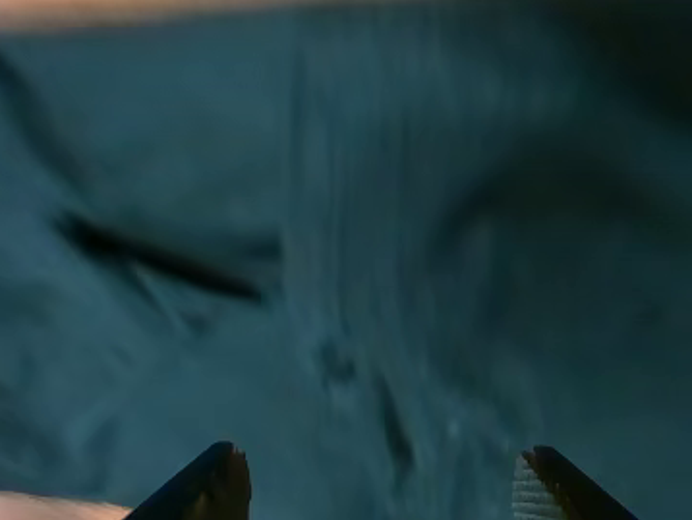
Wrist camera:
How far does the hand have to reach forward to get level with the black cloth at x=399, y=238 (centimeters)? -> approximately 10.6 cm
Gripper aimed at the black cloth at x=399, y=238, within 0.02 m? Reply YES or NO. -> YES
